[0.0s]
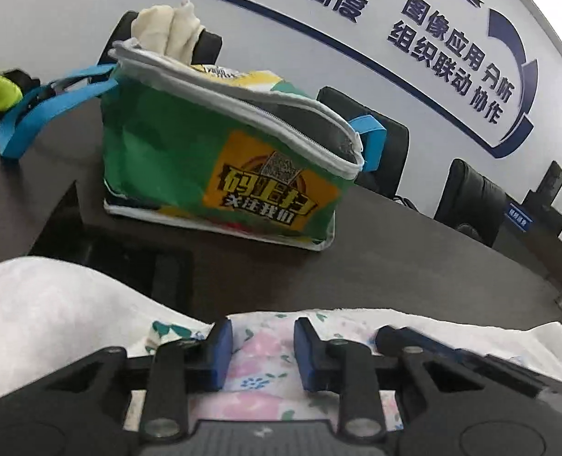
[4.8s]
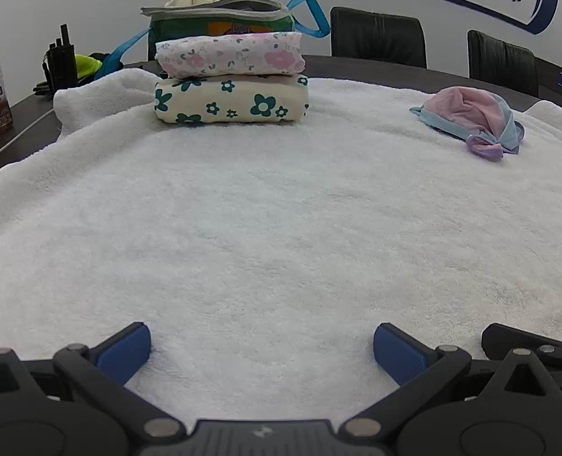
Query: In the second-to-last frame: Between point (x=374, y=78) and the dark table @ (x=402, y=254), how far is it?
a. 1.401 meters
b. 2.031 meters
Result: b
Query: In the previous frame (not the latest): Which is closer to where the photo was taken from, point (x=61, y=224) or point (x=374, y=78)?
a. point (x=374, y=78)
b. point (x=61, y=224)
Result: b
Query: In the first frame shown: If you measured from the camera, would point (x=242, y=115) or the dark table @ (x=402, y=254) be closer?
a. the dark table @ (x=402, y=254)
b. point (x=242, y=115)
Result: b
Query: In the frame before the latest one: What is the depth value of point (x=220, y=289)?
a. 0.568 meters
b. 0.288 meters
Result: b
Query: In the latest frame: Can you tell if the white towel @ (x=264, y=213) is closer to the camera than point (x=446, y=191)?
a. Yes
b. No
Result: a
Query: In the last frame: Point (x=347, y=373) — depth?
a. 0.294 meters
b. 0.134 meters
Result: b
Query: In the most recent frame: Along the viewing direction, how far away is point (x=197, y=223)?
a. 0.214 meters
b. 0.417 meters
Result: a
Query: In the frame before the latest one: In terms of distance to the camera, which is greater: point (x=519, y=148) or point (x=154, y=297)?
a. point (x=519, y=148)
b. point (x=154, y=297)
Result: a
